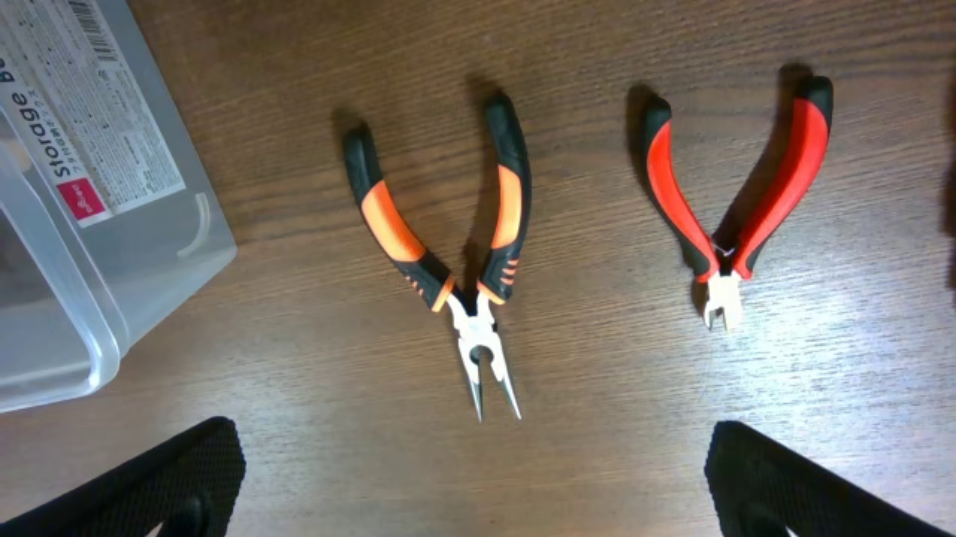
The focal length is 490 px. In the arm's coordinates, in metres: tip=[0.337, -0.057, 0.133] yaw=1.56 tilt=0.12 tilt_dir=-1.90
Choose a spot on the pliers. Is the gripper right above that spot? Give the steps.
Pliers: at (429, 276)
Spot straight below the gripper: (507, 237)
Offset right in the picture ≈ -0.036 m
Offset up in the picture ≈ -0.021 m
Picture right, in the arm's axes = (cos(yaw), sin(yaw)) = (cos(1.56), sin(1.56)) = (0.011, 1.000)
Picture up, in the arm's axes = (-sin(yaw), cos(yaw)) = (-1.000, 0.011)
Move = offset right × picture right + offset up × picture up = -0.036 × (0.011, 1.000) + (-0.021) × (-1.000, 0.011) = (0.021, -0.036) m
New position = tip + move = (0.337, -0.057) + (0.021, -0.036) = (0.358, -0.093) m
Distance to move = √(0.021² + (-0.036)²) = 0.042 m
Lined up (within 0.02 m)? 0.042 ≥ 0.02, so no
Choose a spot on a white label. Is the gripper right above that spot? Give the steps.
White label: at (111, 172)
Spot straight below the gripper: (507, 237)
Offset right in the picture ≈ -0.143 m
Offset up in the picture ≈ 0.033 m
Picture right, in the arm's axes = (cos(yaw), sin(yaw)) = (cos(1.56), sin(1.56)) = (0.011, 1.000)
Picture up, in the arm's axes = (-sin(yaw), cos(yaw)) = (-1.000, 0.011)
Move = offset right × picture right + offset up × picture up = -0.143 × (0.011, 1.000) + 0.033 × (-1.000, 0.011) = (-0.035, -0.143) m
New position = tip + move = (0.337, -0.057) + (-0.035, -0.143) = (0.302, -0.200) m
Distance to move = √((-0.035)² + (-0.143)²) = 0.147 m
Lined up (within 0.02 m)? 0.147 ≥ 0.02, so no
